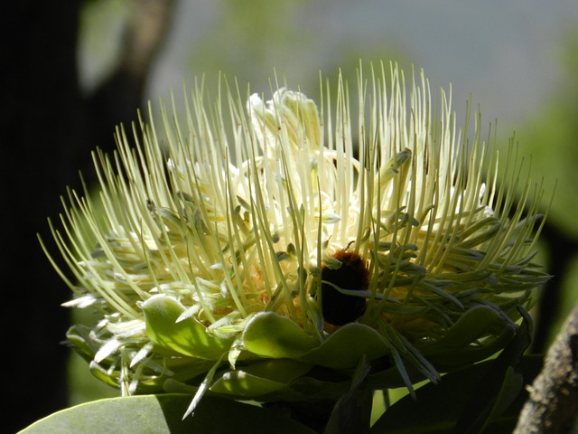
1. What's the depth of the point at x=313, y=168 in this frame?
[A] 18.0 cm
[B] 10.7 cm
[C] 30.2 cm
C
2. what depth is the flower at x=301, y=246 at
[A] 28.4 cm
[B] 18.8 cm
A
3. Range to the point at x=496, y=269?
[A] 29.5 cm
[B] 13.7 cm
A
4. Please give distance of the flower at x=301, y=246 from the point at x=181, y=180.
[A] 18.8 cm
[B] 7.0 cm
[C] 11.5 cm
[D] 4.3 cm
D
